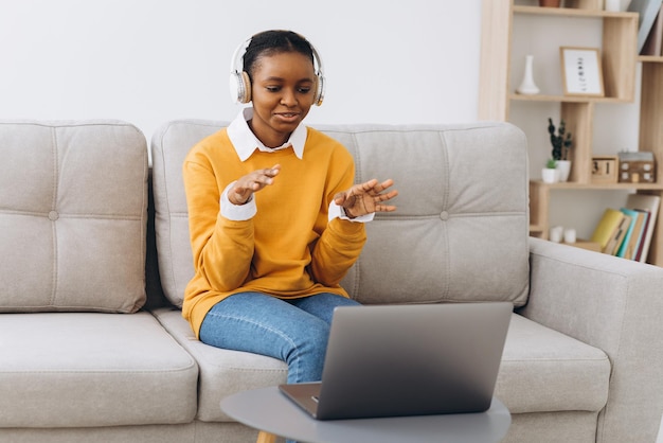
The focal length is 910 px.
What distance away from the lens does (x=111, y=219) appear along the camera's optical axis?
221 cm

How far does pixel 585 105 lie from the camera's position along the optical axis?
377cm

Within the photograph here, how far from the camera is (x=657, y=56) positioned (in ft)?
12.4

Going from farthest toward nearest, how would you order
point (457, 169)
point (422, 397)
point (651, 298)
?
point (457, 169) → point (651, 298) → point (422, 397)

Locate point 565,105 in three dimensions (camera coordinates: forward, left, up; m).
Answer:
(3.91, -1.01, 0.50)

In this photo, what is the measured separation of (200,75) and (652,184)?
1933mm

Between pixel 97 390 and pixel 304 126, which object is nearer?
pixel 97 390

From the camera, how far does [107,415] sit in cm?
174

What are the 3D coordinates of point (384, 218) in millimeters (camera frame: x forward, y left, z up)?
(2328, -137, 7)

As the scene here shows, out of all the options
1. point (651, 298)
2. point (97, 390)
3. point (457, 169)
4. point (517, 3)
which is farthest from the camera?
point (517, 3)

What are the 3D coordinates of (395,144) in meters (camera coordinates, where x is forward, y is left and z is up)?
(2.37, -0.17, 0.20)

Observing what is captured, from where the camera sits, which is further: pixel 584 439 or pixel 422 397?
pixel 584 439

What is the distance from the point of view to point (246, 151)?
2031 millimetres

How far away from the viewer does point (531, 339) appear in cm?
206

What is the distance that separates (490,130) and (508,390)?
79cm

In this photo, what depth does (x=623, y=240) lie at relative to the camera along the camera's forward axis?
12.7 feet

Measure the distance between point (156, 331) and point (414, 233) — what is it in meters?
0.71

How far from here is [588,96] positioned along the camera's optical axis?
3773mm

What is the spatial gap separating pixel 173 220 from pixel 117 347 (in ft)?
1.50

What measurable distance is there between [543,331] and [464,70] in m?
1.85

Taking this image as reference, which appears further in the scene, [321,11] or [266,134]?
[321,11]

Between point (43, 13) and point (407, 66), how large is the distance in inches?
55.9

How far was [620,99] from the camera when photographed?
12.3ft
